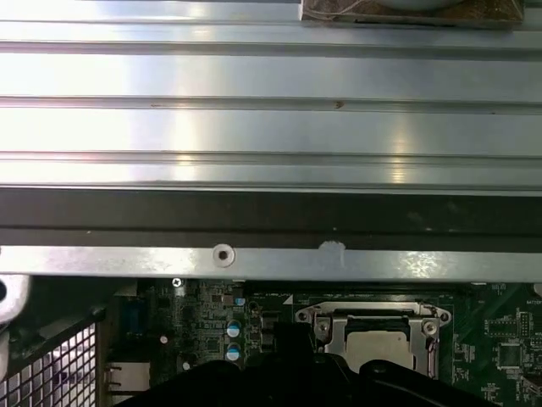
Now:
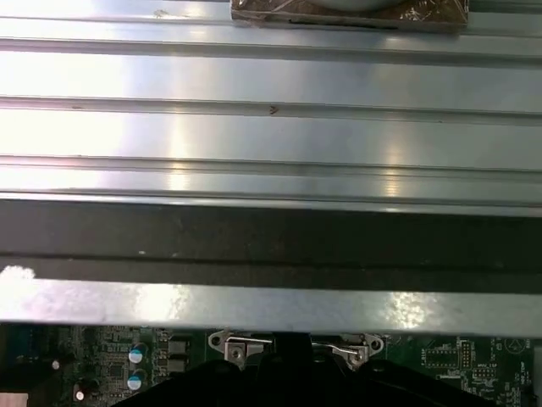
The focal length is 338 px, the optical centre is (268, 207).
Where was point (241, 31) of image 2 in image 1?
[310, 31]
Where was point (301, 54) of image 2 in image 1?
[365, 52]
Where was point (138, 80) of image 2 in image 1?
[214, 79]
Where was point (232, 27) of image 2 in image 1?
[301, 27]
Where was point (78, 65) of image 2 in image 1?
[157, 66]
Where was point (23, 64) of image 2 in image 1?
[107, 65]
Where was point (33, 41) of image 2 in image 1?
[116, 44]
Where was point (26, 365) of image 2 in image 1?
[135, 340]
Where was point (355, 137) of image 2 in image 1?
[415, 129]
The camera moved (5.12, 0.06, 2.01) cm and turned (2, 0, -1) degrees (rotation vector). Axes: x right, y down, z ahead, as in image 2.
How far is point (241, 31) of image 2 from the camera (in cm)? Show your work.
In image 1: (310, 31)
Lens distortion: small
With the camera's turn undone = (310, 31) rotated by (-2, 0, 1) degrees = (312, 46)
Disparity in x = 312 − 241 = 71 px
Pixels from centre = 312 − 268 = 44 px
Depth = (focal length × move right − pixels from centre × move ahead) ÷ disparity = (338 × 5.12 − 44 × 2.01) ÷ 71 = (1730.56 − 88.44) ÷ 71 = 1642.12 ÷ 71 = 23.1 cm
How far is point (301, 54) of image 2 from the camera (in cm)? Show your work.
In image 1: (365, 52)
Lens distortion: small
With the camera's turn undone = (365, 52) rotated by (-2, 0, 1) degrees = (366, 68)
Disparity in x = 366 − 301 = 65 px
Pixels from centre = 366 − 268 = 98 px
Depth = (focal length × move right − pixels from centre × move ahead) ÷ disparity = (338 × 5.12 − 98 × 2.01) ÷ 65 = (1730.56 − 196.98) ÷ 65 = 1533.58 ÷ 65 = 23.6 cm
